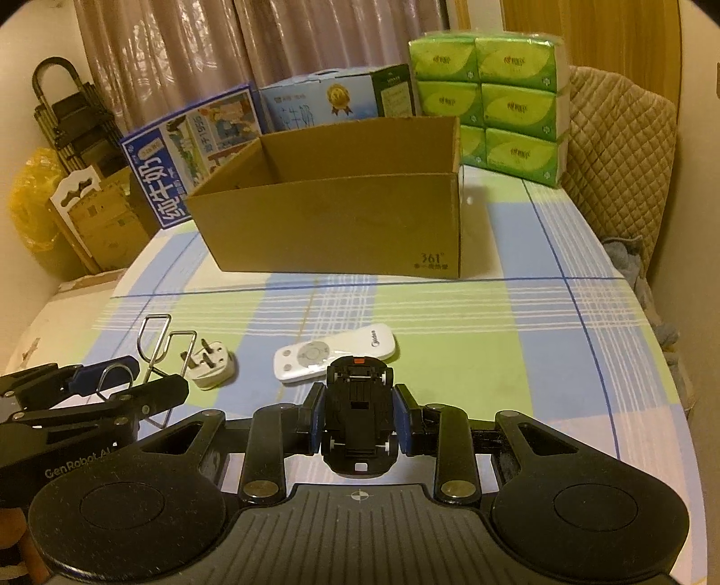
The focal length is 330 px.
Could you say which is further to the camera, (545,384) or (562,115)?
(562,115)

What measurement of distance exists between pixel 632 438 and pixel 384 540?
0.272 metres

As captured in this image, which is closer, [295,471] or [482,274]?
[295,471]

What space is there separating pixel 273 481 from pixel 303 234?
33.4 cm

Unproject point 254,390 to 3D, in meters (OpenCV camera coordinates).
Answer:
(-0.102, 0.077, 0.307)

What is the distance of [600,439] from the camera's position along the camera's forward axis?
7.98 inches

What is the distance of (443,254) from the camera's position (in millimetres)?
342

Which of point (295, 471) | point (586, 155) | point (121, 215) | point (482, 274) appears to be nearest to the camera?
point (295, 471)

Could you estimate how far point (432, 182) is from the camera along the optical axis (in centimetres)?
28.2

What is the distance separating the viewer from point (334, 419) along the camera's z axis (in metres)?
0.125

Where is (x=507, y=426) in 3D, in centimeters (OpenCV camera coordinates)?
(3.9, 3.0, 7.9)

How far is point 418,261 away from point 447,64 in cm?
36.7

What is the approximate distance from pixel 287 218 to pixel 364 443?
0.292m

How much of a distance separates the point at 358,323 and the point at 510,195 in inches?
12.84

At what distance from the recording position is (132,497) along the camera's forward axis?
0.150 ft

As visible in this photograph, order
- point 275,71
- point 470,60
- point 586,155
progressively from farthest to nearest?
1. point 275,71
2. point 586,155
3. point 470,60

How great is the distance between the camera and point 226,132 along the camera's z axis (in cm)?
50.6

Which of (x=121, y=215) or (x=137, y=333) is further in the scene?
(x=121, y=215)

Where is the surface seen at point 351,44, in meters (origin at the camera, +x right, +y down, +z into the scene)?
(-0.036, -1.109, 1.078)

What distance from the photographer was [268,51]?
1.085 m

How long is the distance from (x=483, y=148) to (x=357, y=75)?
24.5 cm

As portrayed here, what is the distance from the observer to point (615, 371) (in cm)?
23.9

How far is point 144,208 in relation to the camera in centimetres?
104.5
